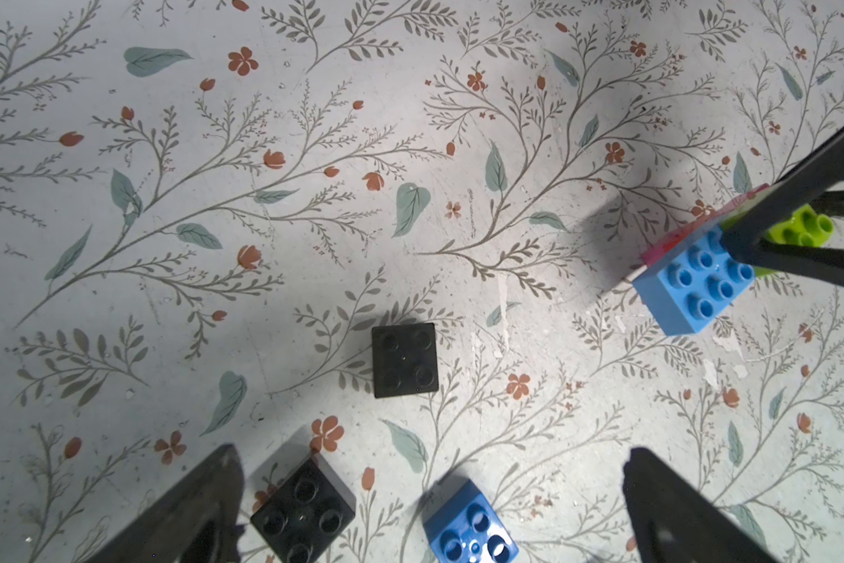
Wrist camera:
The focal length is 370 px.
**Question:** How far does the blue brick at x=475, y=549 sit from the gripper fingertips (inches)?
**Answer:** 4.2 inches

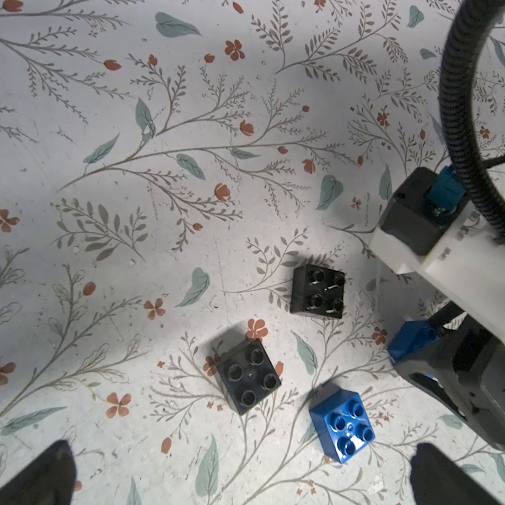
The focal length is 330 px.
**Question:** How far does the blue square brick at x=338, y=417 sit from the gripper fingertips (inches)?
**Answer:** 5.2 inches

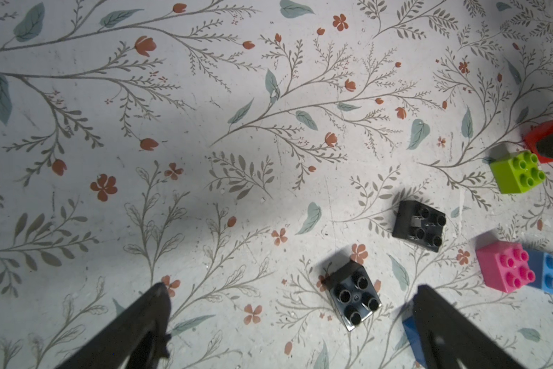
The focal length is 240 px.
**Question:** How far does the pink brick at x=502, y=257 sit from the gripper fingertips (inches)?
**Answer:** 8.4 inches

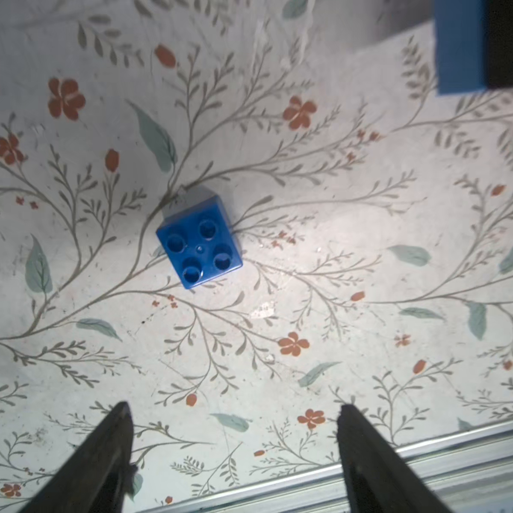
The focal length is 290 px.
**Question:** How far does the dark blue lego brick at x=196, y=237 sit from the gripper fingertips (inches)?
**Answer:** 2.8 inches

